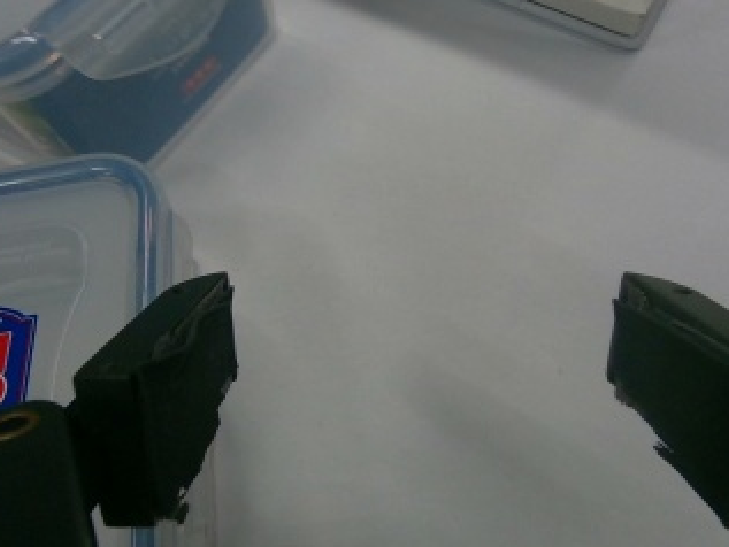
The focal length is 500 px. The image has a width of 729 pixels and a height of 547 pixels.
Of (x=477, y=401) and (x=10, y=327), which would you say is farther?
(x=477, y=401)

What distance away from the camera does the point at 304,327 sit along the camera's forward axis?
0.161 meters

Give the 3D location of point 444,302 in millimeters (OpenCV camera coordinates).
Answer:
(26, 9, 162)

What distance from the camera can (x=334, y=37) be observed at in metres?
0.219

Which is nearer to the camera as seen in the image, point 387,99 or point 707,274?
point 707,274

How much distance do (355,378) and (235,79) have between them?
0.454 ft

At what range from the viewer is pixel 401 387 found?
15.1cm

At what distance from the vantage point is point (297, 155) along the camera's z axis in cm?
19.2

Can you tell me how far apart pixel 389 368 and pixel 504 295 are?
0.045m

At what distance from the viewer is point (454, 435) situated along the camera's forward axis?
0.144 m

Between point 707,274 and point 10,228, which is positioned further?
point 707,274

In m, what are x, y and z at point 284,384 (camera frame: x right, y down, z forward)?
(-0.024, 0.034, 0.153)

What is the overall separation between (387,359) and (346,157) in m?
0.080

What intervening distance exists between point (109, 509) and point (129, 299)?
0.176 ft

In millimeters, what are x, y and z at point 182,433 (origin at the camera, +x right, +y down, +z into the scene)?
(-27, 24, 75)

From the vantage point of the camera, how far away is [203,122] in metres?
0.202

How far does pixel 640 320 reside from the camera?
0.083 meters

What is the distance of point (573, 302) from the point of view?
6.28 inches

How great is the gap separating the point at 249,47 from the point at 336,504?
18.3cm

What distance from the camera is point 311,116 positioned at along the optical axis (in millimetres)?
200

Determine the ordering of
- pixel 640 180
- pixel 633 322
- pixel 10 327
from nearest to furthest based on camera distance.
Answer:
1. pixel 633 322
2. pixel 10 327
3. pixel 640 180

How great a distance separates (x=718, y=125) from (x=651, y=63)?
3.8cm

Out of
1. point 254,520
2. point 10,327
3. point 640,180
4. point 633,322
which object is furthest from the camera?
point 640,180
